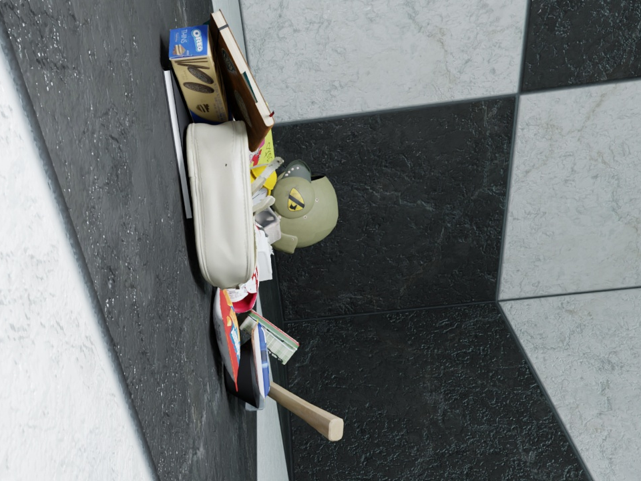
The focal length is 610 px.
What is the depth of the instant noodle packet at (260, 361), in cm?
106.1
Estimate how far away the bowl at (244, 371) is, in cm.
108.8
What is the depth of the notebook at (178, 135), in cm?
90.5
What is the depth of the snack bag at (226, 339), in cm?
101.6
